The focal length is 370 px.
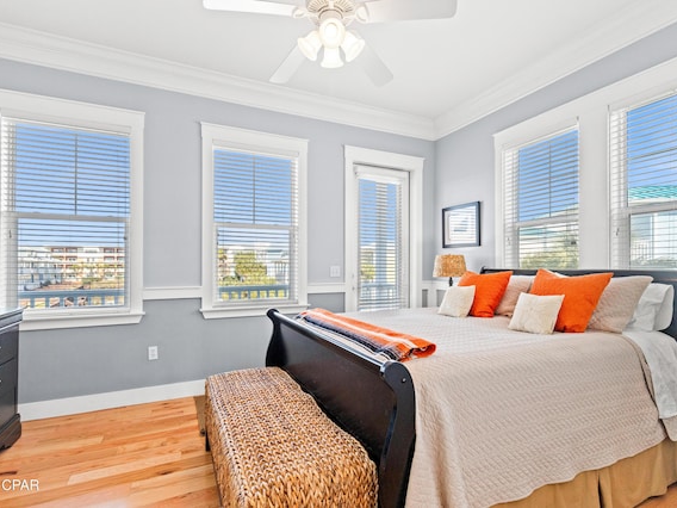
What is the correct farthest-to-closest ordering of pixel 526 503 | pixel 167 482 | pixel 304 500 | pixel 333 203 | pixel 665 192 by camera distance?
pixel 333 203 → pixel 665 192 → pixel 167 482 → pixel 526 503 → pixel 304 500

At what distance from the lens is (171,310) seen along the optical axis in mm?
3244

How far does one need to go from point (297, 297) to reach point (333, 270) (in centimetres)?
48

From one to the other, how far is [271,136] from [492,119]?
224 cm

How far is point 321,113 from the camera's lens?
3.87 m

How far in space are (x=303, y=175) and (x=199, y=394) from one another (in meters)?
2.29

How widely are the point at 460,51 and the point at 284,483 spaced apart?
10.6ft

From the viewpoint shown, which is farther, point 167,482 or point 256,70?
point 256,70

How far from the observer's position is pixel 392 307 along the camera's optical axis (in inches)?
173

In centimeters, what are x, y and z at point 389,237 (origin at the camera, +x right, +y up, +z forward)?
(60, 19, 439)

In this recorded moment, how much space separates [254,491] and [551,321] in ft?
6.15

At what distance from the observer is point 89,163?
3015 mm

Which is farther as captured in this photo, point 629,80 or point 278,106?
point 278,106

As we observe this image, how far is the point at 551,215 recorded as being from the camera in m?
3.19

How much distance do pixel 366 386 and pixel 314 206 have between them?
2567 mm

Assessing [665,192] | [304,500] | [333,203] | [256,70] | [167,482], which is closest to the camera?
[304,500]

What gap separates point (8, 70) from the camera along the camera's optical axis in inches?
109

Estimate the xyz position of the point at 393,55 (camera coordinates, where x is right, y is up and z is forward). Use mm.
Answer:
(457, 1641, 3058)

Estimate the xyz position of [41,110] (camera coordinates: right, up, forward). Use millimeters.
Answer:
(-2295, 1108, 2834)

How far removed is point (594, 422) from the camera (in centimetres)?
174

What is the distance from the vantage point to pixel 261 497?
1173 mm

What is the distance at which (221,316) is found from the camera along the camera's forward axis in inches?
134

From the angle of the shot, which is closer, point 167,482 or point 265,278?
point 167,482
